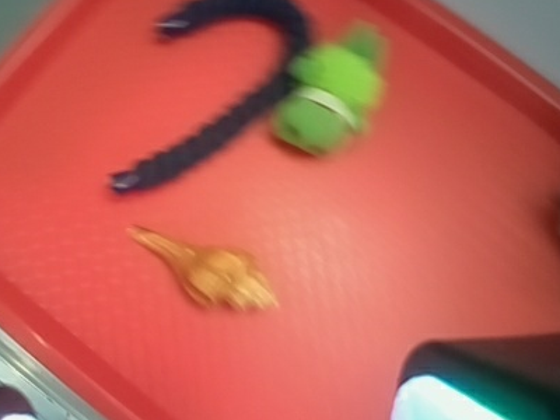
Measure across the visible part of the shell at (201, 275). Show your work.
Physical size ≈ 2.8 cm
Edges: (195, 302), (208, 248)
Size in pixels = √((208 − 195)² + (302 − 248)²) = 56 px
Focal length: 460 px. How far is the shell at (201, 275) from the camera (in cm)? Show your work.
Depth = focal length × physical size / size in pixels = 460 × 2.8 / 56 = 23.0 cm
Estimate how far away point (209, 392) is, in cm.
24.0
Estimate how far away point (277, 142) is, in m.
0.265
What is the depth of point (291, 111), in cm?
24.4
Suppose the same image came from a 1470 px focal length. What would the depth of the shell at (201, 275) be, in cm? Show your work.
Depth = focal length × physical size / size in pixels = 1470 × 2.8 / 56 = 73.5 cm
